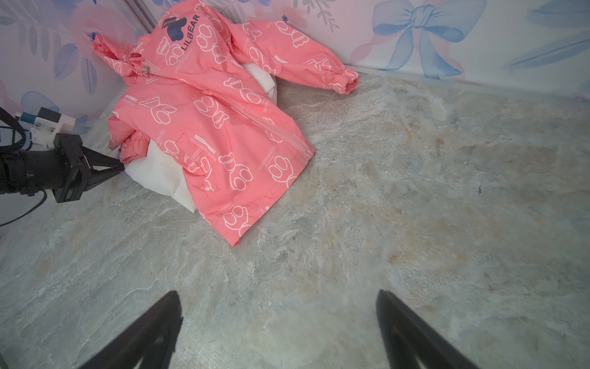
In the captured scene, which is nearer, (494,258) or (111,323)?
(494,258)

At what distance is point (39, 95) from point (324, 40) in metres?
0.651

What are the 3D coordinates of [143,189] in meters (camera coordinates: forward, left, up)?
(0.411, 0.269, -0.009)

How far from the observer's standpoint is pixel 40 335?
34.9 cm

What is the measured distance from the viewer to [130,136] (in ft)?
1.307

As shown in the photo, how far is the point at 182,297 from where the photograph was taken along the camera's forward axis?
31.6cm

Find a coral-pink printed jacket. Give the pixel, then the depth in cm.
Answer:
(205, 114), 34.4 cm

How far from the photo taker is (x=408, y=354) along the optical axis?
0.082 metres

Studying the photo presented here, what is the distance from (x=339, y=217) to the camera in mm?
306

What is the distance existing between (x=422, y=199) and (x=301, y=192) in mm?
172

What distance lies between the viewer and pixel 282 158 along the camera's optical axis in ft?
1.099

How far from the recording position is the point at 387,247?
277 millimetres

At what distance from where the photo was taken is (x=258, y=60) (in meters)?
0.378

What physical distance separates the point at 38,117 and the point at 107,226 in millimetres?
200

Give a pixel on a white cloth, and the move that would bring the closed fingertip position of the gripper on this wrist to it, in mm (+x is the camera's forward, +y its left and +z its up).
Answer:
[160,176], offset (274, 210, 65)

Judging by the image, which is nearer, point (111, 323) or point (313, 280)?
point (313, 280)

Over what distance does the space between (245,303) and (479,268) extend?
0.981 feet

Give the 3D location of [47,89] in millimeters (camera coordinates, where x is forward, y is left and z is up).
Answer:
(485, 543, 211)

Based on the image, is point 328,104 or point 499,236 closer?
point 499,236
